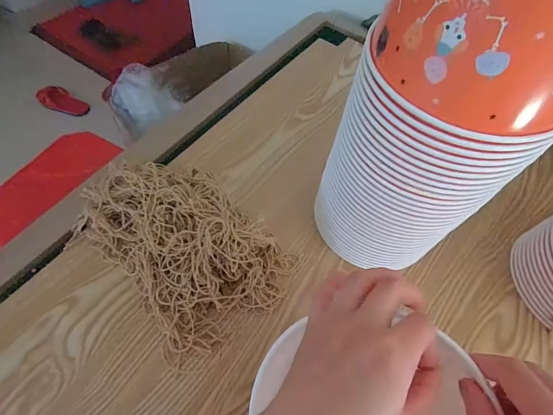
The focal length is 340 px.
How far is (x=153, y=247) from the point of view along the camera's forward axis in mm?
383

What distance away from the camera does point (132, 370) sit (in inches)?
14.22

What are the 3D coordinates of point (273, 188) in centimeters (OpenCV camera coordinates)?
(-0.5, -2.7, 49.2)

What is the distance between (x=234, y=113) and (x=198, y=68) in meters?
0.493

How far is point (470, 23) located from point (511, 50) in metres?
0.026

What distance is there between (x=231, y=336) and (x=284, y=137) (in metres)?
0.305

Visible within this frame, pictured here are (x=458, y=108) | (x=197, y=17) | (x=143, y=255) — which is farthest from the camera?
(x=197, y=17)

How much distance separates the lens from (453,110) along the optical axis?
0.219 metres

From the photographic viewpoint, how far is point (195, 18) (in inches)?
40.35

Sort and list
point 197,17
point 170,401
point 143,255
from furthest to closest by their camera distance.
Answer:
1. point 197,17
2. point 143,255
3. point 170,401

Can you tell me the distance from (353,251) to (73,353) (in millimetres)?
332

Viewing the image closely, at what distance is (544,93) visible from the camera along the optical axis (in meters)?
0.196

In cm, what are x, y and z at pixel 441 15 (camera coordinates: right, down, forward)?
(9.3, -10.8, 19.3)

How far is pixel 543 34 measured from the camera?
0.564ft

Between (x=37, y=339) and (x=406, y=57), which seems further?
(x=37, y=339)

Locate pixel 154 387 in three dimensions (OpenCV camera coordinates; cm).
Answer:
(-12.6, 18.7, 35.4)

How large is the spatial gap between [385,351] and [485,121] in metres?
0.155

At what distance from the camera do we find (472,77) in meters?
0.199

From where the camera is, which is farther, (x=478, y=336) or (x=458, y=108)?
(x=478, y=336)

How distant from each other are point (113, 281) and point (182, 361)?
0.127m

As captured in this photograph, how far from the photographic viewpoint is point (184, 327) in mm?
373

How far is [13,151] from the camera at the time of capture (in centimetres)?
117.2

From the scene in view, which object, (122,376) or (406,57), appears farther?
(122,376)
